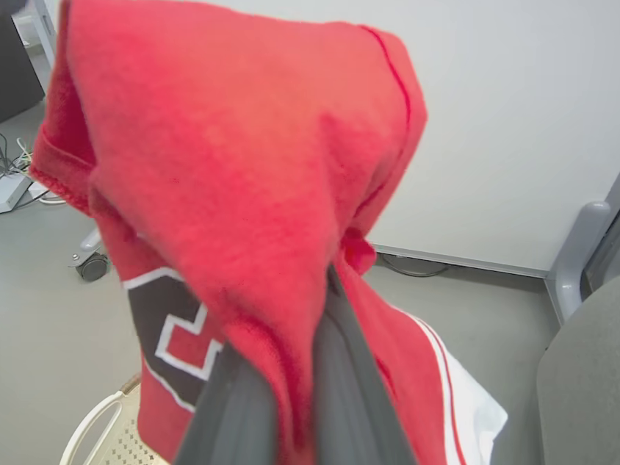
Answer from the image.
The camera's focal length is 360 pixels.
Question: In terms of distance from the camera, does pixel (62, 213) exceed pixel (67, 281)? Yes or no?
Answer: Yes.

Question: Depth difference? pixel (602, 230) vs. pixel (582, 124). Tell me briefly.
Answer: Relative to pixel (582, 124), pixel (602, 230) is further back by 9.3 centimeters.

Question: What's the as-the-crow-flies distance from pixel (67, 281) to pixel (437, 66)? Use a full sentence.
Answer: Measured point to point, pixel (67, 281) and pixel (437, 66) are 85.3 centimeters apart.

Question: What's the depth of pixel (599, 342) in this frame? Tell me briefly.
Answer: The image puts pixel (599, 342) at a depth of 35.3 centimeters.

